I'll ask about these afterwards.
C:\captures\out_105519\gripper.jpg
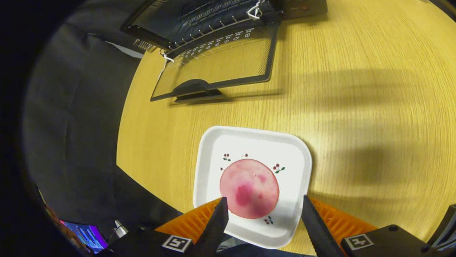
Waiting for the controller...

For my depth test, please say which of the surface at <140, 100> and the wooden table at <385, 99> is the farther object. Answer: surface at <140, 100>
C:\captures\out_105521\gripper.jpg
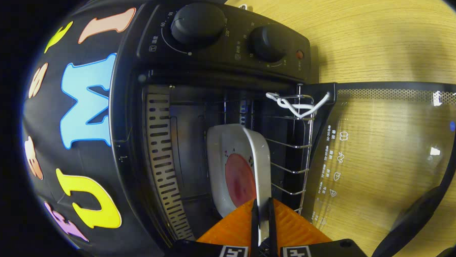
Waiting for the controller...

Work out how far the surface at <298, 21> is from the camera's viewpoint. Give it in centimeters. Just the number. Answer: 17.1
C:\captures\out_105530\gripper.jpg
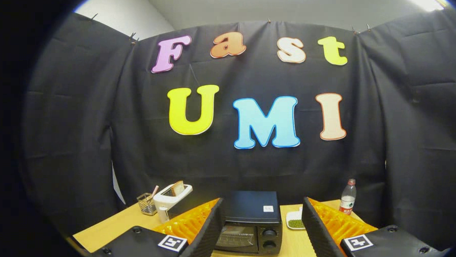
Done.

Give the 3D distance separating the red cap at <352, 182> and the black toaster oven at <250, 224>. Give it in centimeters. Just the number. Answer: 44.1
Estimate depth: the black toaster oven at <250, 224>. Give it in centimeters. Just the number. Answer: 33.9
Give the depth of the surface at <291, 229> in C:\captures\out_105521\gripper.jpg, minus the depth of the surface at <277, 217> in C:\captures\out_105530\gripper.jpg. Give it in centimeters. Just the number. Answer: -27.4
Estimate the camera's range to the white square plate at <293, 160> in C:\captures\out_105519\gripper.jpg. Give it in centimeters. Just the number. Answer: 16.6
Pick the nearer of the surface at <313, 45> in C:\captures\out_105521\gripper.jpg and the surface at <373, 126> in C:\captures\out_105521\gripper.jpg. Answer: surface at <373, 126> in C:\captures\out_105521\gripper.jpg
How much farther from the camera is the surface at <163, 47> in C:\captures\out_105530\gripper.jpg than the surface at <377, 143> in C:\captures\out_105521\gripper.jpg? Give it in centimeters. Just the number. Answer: 87.7
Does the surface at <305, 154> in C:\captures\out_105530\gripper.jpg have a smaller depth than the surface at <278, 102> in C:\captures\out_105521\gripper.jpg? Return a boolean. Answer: False
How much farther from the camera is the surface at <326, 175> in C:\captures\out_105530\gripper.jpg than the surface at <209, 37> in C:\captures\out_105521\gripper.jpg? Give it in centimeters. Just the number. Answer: 67.0
